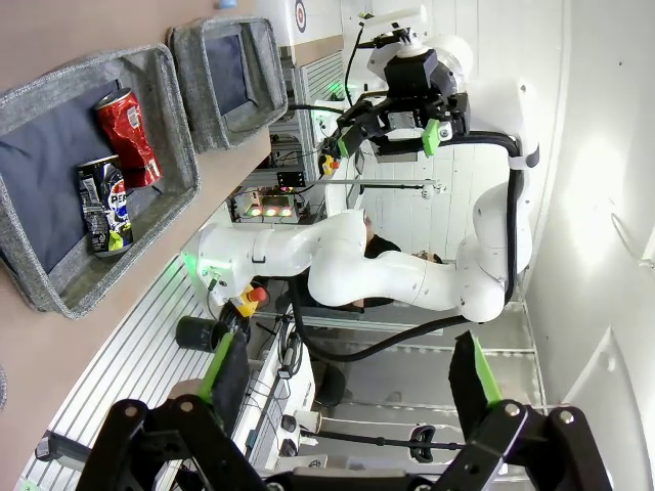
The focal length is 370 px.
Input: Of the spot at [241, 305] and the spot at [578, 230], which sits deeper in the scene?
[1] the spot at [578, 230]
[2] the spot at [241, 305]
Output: [1]
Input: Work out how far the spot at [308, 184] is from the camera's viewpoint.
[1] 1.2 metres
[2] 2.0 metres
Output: [2]
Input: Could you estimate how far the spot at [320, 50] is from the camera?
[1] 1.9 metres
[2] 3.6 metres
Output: [1]
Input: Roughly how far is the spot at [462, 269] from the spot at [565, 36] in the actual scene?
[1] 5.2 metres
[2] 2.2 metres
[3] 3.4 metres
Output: [3]
